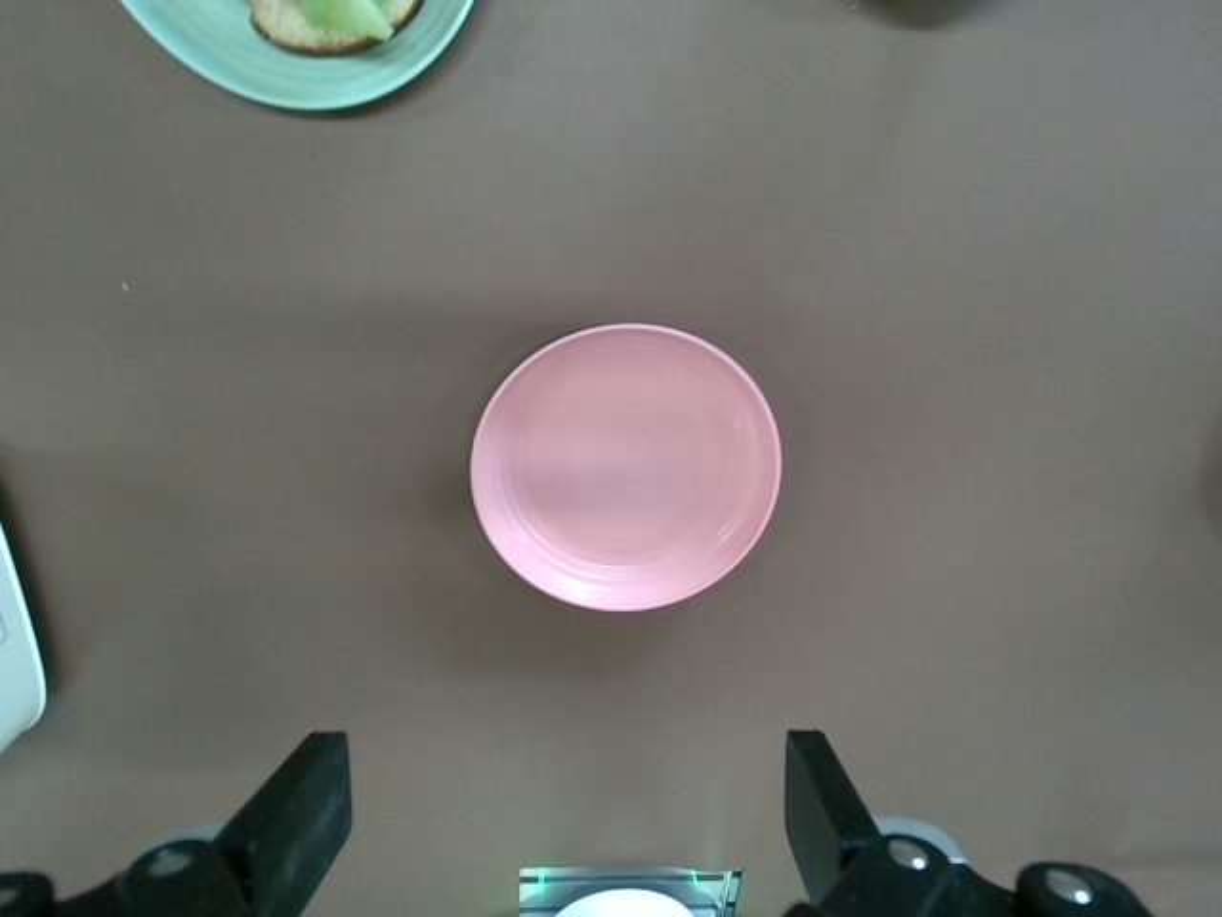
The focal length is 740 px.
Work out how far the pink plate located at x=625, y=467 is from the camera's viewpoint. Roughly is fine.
50 cm
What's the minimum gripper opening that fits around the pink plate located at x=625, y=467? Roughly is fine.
20 cm
